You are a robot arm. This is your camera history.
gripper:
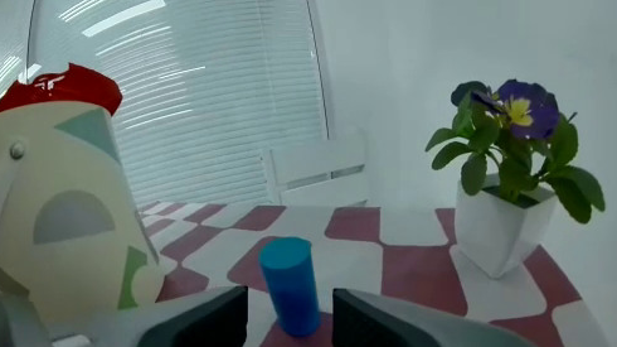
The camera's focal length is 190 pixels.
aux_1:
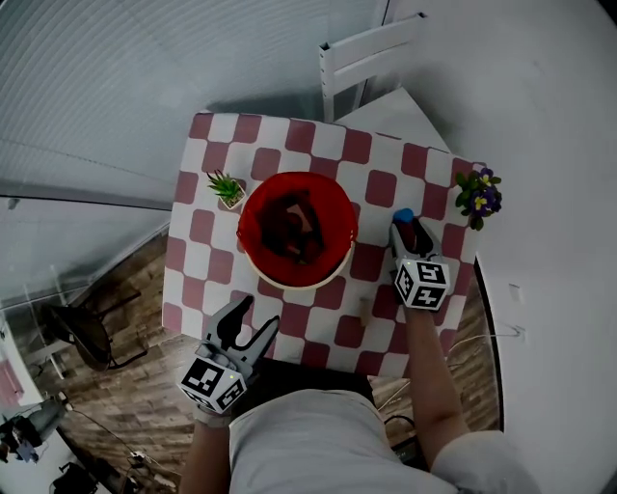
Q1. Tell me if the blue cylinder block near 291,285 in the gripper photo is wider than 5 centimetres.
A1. no

